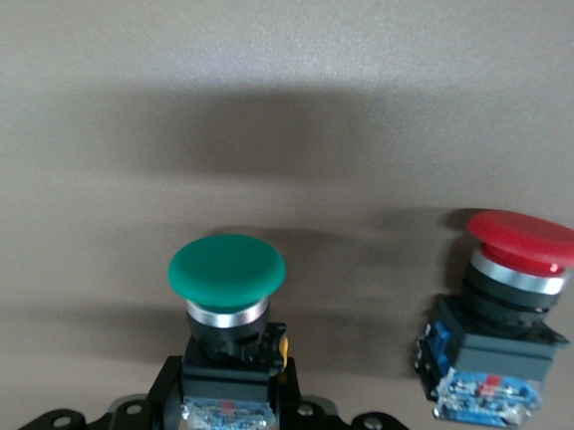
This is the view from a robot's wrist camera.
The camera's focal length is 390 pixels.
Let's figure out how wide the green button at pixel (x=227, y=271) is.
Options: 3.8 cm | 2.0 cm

3.8 cm

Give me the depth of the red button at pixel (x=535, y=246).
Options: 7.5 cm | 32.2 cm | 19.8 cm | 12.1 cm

12.1 cm

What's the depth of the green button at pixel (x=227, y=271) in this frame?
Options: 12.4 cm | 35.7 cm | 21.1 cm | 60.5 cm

12.4 cm

